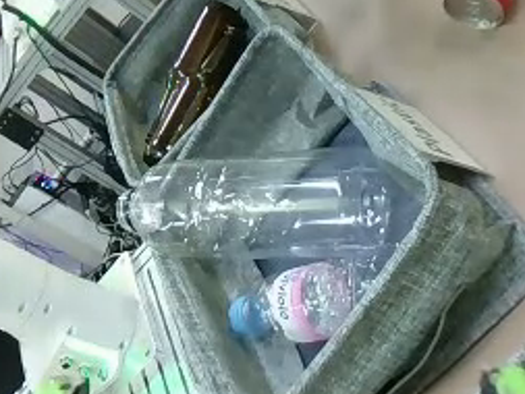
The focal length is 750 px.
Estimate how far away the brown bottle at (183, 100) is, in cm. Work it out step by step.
Actual span ≈ 21.1 cm
Endpoints: (149, 162), (233, 11)
Span in the image = √((233 − 149)² + (162 − 11)²) = 173 px
Depth = focal length × actual span ÷ span in the image = 750 × 21.1 ÷ 173 = 91.5 cm
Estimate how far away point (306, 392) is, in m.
0.430
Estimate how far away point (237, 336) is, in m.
0.591
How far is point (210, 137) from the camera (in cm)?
65.2
